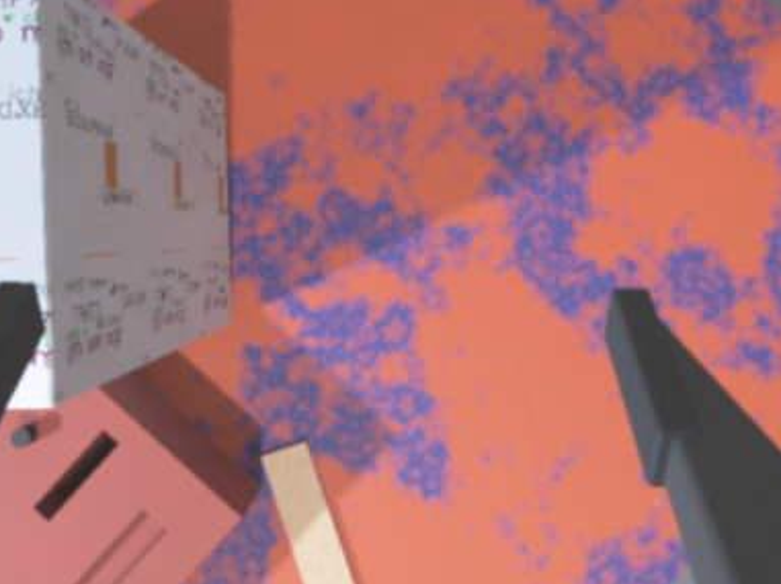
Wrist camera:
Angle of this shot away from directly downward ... 4°
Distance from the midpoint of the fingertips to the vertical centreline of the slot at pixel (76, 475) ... 14 centimetres
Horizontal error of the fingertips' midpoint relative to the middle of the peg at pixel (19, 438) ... 15 centimetres
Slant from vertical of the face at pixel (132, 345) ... 0°
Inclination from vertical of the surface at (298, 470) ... 90°
